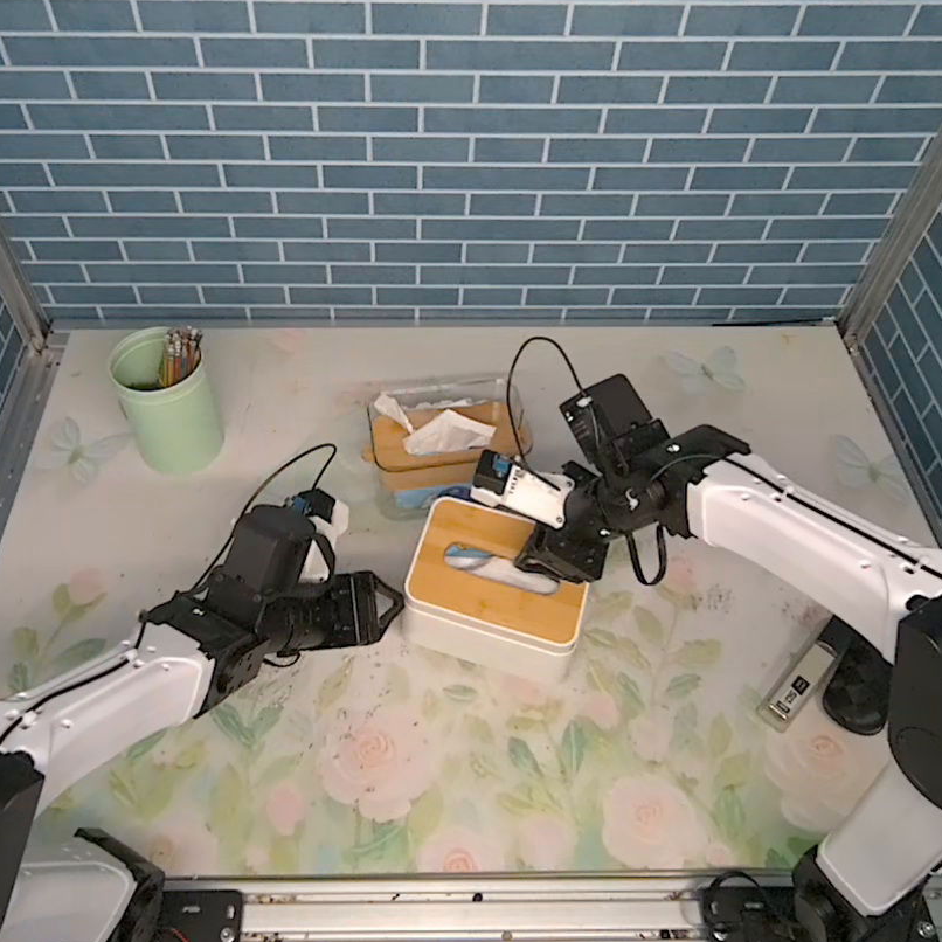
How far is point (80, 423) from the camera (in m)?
1.123
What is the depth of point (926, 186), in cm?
107.1
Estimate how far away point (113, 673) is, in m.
0.553
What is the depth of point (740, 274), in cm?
121.5
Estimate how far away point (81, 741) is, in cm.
49.9
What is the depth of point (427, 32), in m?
0.933
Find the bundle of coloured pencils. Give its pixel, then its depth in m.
(181, 348), 0.960 m
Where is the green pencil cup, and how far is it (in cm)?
(177, 426), 98.3 cm
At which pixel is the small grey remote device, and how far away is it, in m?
(787, 700), 0.860 m
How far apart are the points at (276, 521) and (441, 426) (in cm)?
30.9
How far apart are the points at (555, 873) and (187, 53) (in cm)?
92.0
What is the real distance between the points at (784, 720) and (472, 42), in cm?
78.2
